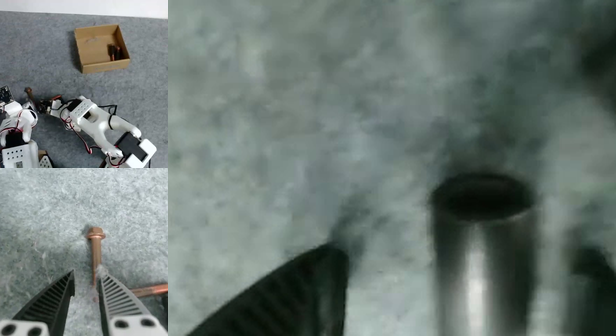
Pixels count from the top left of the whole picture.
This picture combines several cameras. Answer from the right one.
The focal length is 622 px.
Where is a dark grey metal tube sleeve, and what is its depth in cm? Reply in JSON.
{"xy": [482, 256], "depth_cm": 10.8}
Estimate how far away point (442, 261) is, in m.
0.112
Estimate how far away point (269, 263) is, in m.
0.120
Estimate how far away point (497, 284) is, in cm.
11.0
